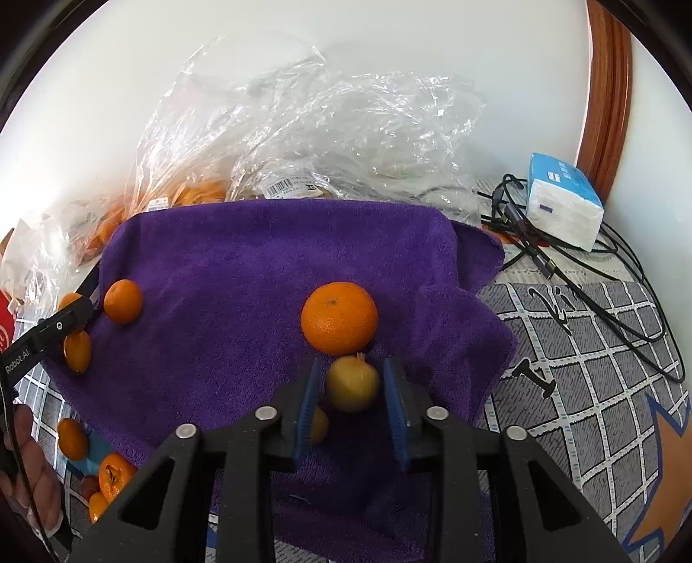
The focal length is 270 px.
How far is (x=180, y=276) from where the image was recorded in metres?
0.199

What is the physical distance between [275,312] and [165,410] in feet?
0.324

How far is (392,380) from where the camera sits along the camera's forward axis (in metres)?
0.096

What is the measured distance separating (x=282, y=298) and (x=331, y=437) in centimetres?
9.7

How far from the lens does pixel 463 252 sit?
0.184m

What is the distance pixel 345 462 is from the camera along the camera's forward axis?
0.353ft

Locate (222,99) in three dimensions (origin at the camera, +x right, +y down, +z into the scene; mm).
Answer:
(-149, -227, 221)

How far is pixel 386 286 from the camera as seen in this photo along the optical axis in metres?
0.176

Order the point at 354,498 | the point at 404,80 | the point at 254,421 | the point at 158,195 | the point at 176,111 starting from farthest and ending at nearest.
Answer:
the point at 158,195
the point at 176,111
the point at 404,80
the point at 354,498
the point at 254,421

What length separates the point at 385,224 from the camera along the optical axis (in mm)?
191

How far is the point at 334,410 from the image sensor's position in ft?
0.408

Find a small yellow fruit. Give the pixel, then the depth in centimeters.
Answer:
(352,386), 11.3 centimeters

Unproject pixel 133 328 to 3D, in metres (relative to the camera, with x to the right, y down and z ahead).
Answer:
(-0.178, 0.027, 0.163)

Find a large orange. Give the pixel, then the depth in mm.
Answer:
(339, 317), 132 mm

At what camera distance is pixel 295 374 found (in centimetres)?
13.9

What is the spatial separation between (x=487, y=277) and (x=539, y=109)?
31.3 cm

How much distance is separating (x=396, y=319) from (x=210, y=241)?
183 mm

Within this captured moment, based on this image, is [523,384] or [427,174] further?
[427,174]

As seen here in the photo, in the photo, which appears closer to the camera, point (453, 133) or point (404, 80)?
point (404, 80)
